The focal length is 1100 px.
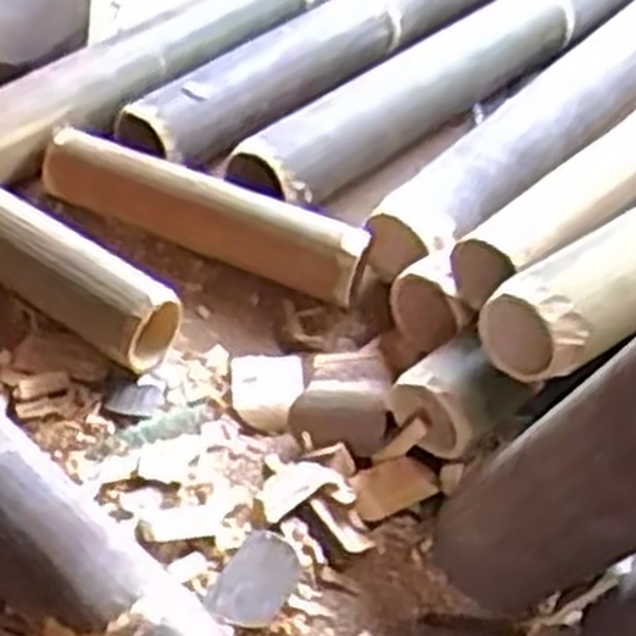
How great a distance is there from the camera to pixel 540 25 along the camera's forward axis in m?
0.920

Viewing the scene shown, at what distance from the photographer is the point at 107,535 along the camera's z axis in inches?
20.18

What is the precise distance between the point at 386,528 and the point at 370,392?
87 millimetres

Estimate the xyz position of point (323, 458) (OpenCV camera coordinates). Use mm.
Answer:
(3, 79, 620)

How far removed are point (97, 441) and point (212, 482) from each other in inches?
2.92

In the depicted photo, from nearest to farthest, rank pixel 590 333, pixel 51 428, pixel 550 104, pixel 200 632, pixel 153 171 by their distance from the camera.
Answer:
1. pixel 200 632
2. pixel 590 333
3. pixel 51 428
4. pixel 153 171
5. pixel 550 104

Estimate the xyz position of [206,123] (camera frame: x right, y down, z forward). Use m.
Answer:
(-0.080, -0.140, 0.789)

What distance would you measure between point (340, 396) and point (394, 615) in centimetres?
13.5

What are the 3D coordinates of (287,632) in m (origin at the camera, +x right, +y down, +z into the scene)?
(-0.016, 0.158, 0.553)

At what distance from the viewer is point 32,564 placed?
0.507 m

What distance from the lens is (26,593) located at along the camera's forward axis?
1.665ft

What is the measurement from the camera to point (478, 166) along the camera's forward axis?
767 millimetres

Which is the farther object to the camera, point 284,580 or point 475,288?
point 475,288

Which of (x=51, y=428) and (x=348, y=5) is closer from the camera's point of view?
(x=51, y=428)

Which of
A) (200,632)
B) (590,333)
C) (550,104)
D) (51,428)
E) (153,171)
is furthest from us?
(550,104)

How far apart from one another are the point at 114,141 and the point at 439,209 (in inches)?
9.04

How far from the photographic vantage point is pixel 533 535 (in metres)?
0.503

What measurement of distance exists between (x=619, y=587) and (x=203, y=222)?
346 millimetres

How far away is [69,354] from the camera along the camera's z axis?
2.191ft

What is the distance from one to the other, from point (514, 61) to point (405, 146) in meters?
0.125

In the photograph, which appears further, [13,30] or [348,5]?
[348,5]

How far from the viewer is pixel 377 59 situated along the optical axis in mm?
872

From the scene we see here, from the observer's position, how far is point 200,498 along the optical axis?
598mm
